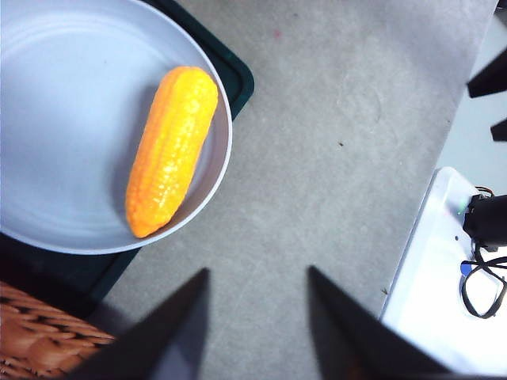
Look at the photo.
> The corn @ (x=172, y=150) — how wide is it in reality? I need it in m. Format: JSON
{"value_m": 0.043}
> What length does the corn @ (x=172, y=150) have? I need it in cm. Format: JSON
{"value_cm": 13.5}
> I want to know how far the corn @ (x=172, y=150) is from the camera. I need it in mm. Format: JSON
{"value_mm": 259}
